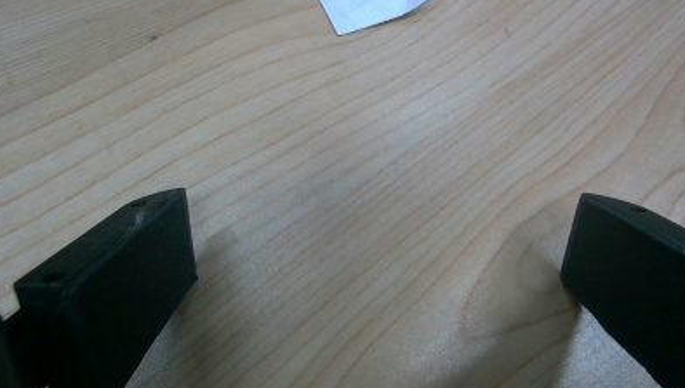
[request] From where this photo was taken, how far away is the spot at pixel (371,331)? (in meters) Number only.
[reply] 0.091
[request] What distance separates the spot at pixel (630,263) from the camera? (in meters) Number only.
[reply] 0.068
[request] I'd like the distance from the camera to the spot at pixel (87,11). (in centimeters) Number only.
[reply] 13.6
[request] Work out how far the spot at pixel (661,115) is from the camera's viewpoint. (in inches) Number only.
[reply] 4.6
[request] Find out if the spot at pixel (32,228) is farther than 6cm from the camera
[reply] Yes.
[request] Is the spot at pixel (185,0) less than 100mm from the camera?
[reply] No.
